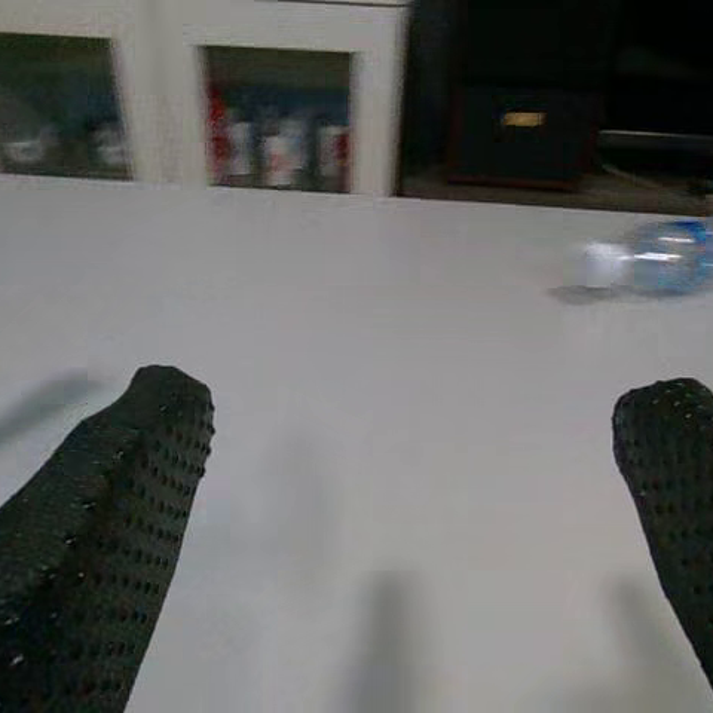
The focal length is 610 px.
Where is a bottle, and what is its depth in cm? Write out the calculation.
Location: (678, 256)
Endpoints: (663, 223), (669, 291)
Apparent size = √((669 - 663)² + (291 - 223)²) = 68 px
True size ≈ 4.8 cm
Depth = focal length · true size / apparent size = 610 · 4.8 / 68 = 43.1 cm
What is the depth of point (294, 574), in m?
0.209
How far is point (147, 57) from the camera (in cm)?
91.5
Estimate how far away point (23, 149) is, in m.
1.034
